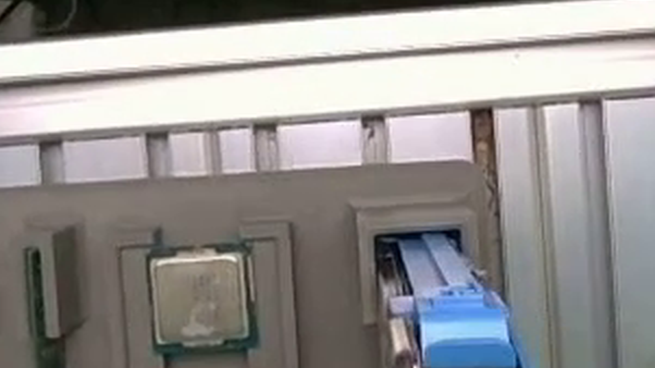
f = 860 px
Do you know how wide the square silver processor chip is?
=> 0.033m
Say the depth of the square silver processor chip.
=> 0.297m
